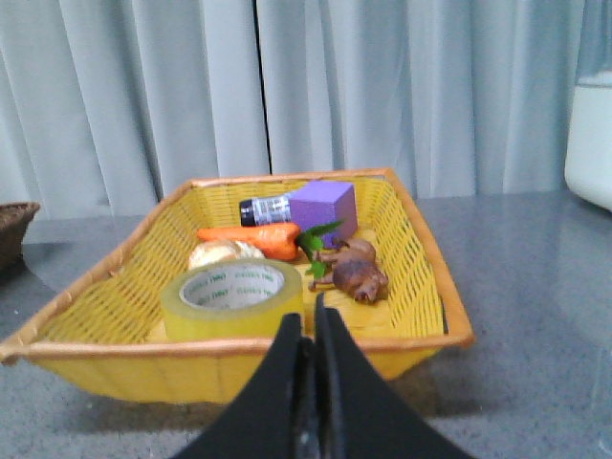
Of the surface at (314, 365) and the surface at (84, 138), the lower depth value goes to the surface at (314, 365).
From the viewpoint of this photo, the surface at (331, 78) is twenty-nine inches away.
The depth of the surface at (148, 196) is thirty-two inches.
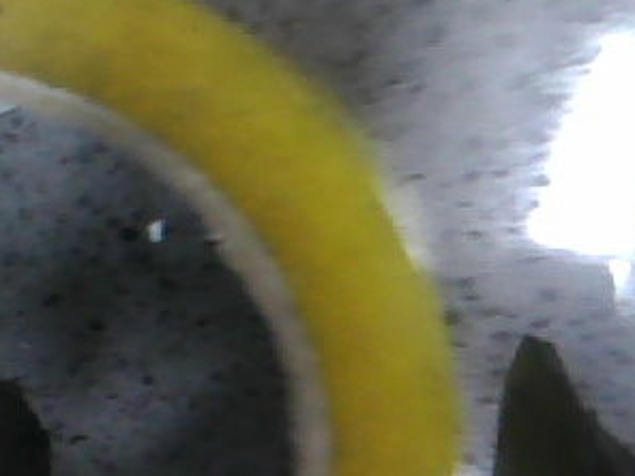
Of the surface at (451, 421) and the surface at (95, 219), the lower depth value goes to the surface at (451, 421).
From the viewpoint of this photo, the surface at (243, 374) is six inches away.
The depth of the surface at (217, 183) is four inches.
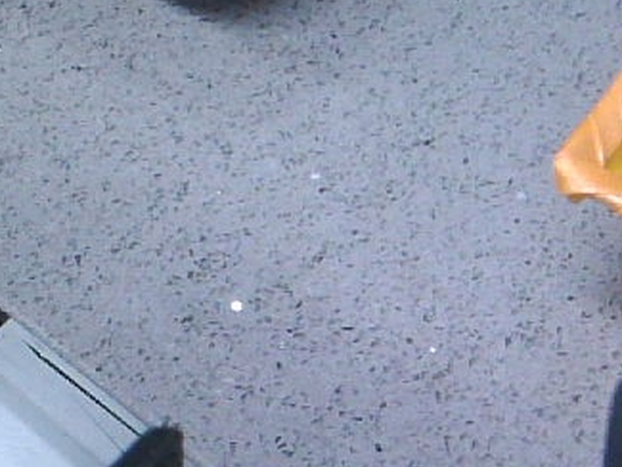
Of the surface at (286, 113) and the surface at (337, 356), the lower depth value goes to the surface at (337, 356).
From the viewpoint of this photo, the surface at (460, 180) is fourteen inches away.
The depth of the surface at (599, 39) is fifteen inches.
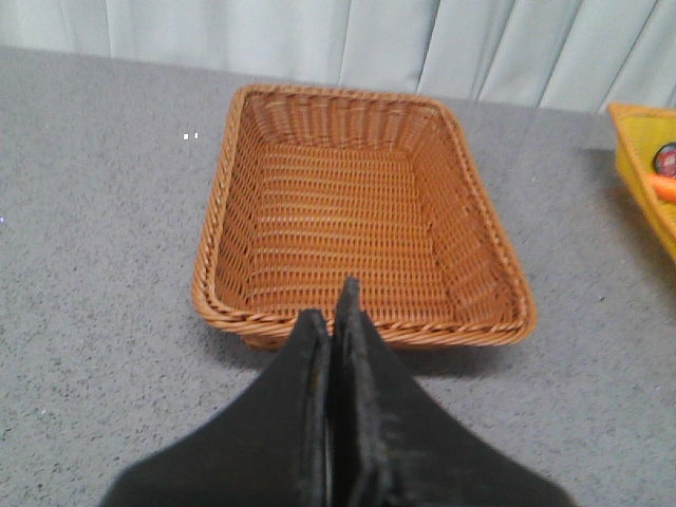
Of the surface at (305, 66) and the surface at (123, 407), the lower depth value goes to the surface at (123, 407).
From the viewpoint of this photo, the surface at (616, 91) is thirty inches away.
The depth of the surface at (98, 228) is nineteen inches.
